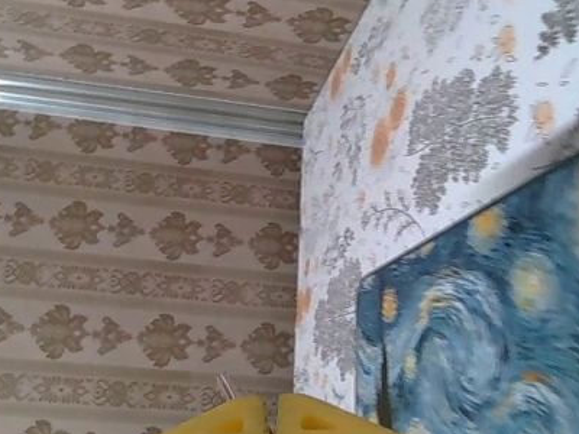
Has point [133, 266] got more than 30 cm of space between it and the camera? Yes
hey which is further back, point [230, 316] or point [364, 54] Point [230, 316], by depth.
How far is point [572, 311] from me, looking through this camera? Close to 11.7 cm.
i need the depth for point [255, 164] Roughly 83.1 cm.
Let me know the depth of point [243, 411]. Roughly 8.4 cm.
Depth estimate for point [75, 209], please. I'd say 75.7 cm.
